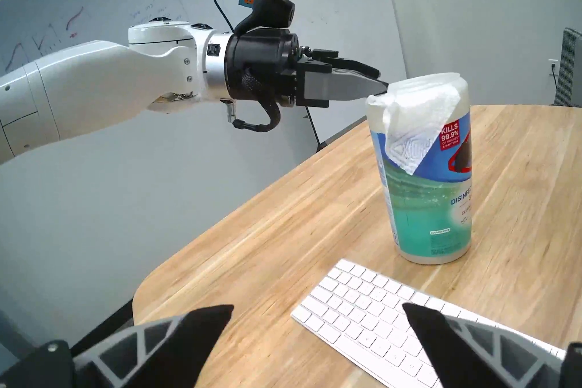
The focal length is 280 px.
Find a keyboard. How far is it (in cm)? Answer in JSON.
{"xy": [352, 309], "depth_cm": 34.2}
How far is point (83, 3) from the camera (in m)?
1.041
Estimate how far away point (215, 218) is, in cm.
193.3
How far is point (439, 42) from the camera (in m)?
2.146
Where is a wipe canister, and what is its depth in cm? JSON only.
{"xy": [421, 119], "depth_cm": 24.0}
